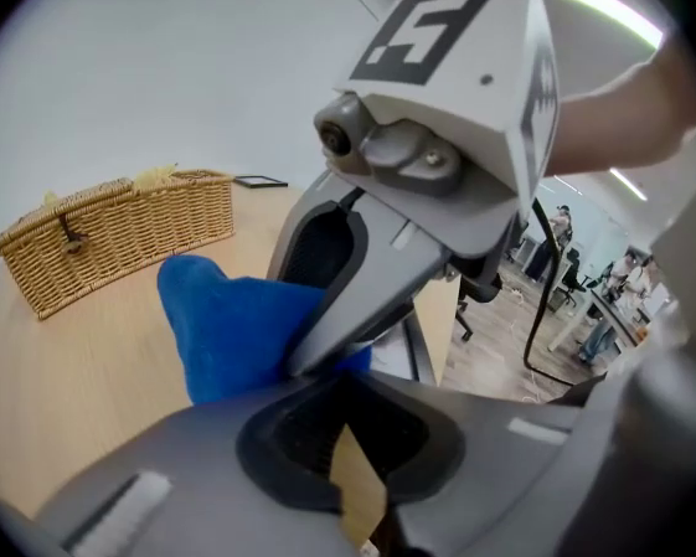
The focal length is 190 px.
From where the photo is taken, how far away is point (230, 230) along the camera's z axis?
24.9cm

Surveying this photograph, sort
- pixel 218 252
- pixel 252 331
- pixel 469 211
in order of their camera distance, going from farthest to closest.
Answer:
pixel 218 252
pixel 252 331
pixel 469 211

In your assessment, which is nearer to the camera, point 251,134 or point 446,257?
point 446,257

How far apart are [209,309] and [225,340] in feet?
0.059

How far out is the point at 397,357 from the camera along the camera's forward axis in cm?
14.2

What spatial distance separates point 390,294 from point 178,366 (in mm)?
150

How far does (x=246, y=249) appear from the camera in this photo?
9.20 inches

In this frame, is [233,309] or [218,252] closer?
[233,309]

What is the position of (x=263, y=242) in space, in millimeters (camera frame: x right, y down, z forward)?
(-125, -54, 260)

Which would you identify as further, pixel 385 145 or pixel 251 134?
pixel 251 134

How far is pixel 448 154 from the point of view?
0.207ft

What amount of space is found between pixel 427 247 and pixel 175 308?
14.2 cm

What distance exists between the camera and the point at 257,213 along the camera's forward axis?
353 mm

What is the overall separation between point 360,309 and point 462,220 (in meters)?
0.060

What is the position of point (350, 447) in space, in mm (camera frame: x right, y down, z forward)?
(3, 101, 89)

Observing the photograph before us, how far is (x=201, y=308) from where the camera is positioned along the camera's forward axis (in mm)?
80

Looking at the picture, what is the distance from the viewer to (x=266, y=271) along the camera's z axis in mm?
207

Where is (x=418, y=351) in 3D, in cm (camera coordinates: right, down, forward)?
(6.0, 6.2, 14.8)

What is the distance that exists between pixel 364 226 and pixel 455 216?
0.045 m

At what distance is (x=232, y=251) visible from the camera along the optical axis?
224 millimetres

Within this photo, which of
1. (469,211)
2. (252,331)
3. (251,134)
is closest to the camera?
(469,211)

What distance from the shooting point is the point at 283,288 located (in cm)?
10.1

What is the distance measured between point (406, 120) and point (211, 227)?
265 mm
